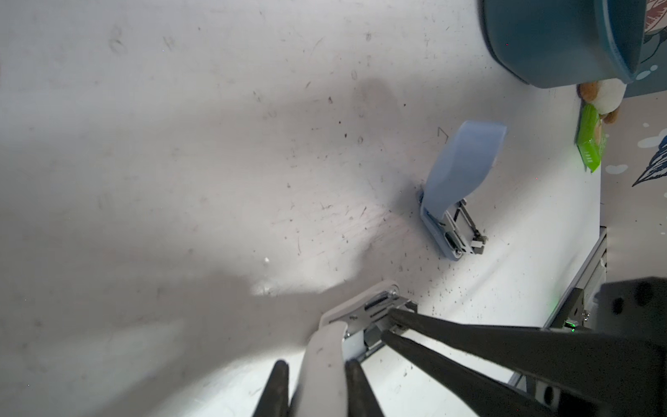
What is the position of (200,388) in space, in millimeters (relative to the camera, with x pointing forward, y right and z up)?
(99, -48, -61)

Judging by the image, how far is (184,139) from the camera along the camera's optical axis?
0.090 m

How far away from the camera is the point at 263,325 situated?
0.372 ft

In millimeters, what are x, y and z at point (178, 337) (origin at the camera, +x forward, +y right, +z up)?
(93, -53, -41)

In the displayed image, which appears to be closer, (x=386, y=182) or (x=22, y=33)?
(x=22, y=33)

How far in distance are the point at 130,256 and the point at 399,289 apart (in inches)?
5.41

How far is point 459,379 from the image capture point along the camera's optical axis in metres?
0.106

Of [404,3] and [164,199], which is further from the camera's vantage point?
[404,3]

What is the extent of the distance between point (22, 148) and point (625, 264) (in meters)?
0.806

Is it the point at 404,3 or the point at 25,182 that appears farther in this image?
the point at 404,3

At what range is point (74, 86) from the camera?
7.2 centimetres

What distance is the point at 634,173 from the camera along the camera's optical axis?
52.2 cm

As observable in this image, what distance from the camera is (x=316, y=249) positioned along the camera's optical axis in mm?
128

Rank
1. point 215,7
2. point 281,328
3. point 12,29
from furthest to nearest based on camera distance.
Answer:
point 281,328
point 215,7
point 12,29

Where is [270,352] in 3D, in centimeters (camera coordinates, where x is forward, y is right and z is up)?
(11.6, -2.7, -5.7)

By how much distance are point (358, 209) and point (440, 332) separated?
0.202 feet

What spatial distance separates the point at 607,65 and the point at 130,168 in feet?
0.936

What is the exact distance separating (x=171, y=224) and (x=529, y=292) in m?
0.356

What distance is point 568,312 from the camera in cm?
38.8

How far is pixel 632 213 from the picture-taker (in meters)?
0.537

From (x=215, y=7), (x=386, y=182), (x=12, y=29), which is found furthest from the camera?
(x=386, y=182)

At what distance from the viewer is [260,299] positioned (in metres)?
0.112
